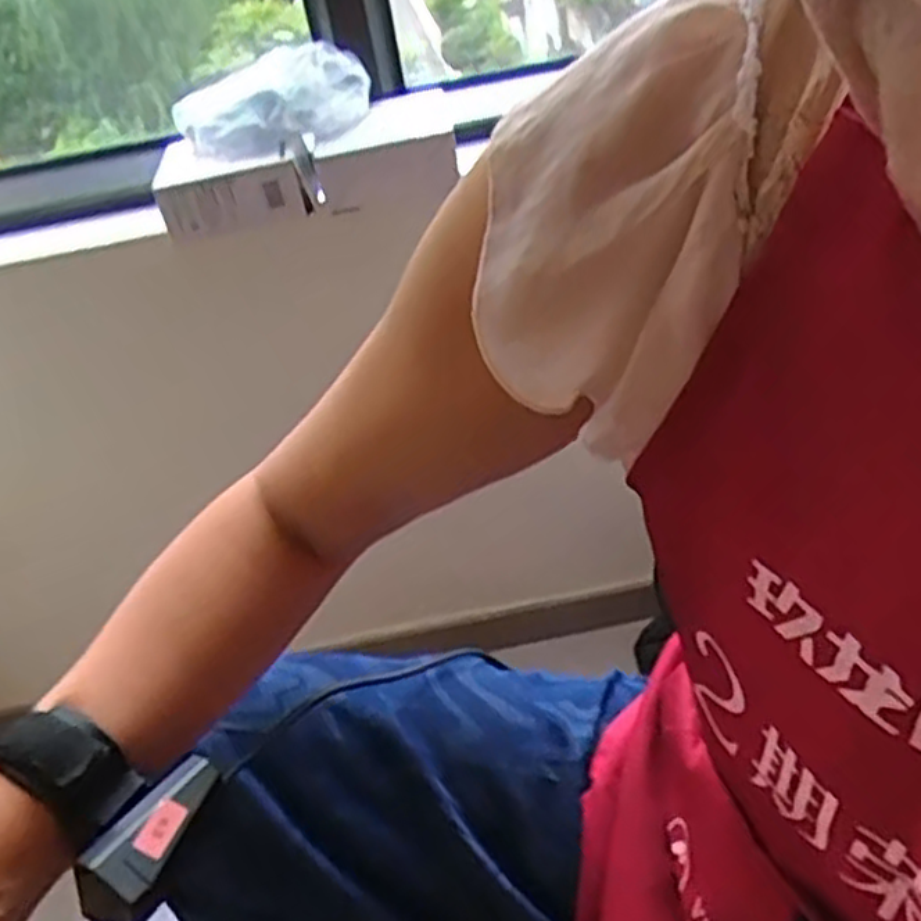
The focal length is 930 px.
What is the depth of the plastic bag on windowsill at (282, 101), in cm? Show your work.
Edge pixels: (175, 127), (368, 76)
Physical size ≈ 18.5 cm
Apparent size = √((368 - 175)² + (127 - 76)²) = 200 px
Depth = focal length · physical size / apparent size = 930 · 18.5 / 200 = 86.0 cm
